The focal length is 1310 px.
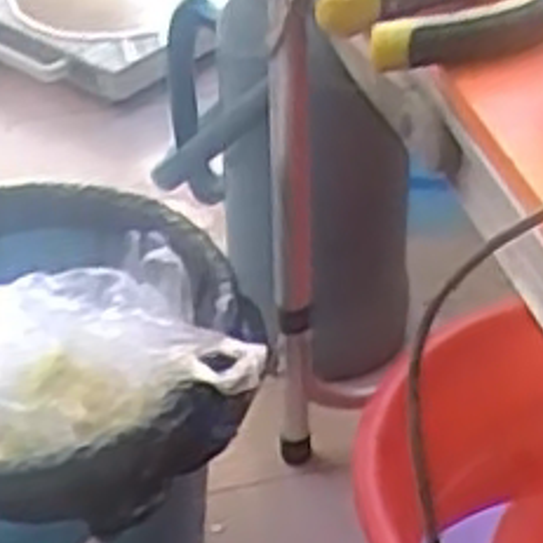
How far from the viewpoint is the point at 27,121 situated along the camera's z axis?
1.371 metres

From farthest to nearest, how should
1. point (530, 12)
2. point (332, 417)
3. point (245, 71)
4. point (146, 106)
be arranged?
1. point (146, 106)
2. point (332, 417)
3. point (245, 71)
4. point (530, 12)

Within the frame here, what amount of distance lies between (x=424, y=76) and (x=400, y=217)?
653 millimetres

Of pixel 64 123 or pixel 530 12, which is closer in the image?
pixel 530 12

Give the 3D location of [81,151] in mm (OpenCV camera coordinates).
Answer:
(-200, -126, 1389)

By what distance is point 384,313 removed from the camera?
3.586 ft

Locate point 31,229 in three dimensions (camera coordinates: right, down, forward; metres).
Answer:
(-0.165, -0.029, 0.906)

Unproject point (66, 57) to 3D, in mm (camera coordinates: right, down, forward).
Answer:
(-215, -224, 1388)

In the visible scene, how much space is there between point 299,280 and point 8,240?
0.667 ft

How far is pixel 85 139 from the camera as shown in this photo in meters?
1.384

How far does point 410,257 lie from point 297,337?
0.188 meters

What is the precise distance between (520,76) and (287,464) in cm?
62.1

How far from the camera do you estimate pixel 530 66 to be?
1.452 feet

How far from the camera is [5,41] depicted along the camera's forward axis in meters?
1.450

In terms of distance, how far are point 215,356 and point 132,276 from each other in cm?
11.9

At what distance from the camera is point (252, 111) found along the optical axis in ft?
2.949

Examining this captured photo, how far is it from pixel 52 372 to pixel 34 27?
2.448ft

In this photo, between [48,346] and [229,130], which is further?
[229,130]

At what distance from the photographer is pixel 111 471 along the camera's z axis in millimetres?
734

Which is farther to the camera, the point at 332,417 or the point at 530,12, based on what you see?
the point at 332,417

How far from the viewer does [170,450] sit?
73.7cm

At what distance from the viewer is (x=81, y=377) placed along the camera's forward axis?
0.809 meters

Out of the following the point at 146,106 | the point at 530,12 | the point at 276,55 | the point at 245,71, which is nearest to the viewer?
the point at 530,12
